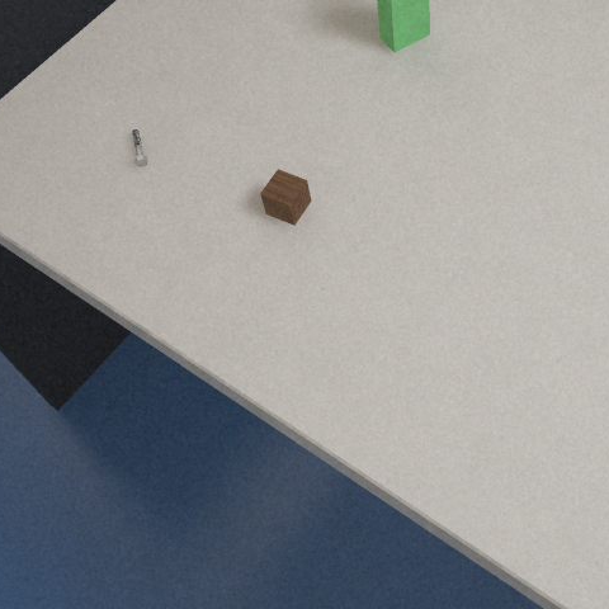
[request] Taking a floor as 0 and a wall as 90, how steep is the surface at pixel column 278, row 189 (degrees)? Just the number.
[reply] 0
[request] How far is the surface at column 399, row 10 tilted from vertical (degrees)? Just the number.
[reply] 0
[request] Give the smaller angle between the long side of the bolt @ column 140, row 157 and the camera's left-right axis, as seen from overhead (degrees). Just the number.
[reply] 76
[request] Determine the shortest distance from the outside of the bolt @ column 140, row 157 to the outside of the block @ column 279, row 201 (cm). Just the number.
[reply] 12.0
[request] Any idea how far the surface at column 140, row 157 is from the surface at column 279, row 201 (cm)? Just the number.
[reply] 14.4
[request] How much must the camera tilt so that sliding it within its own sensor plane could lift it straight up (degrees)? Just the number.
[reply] 58
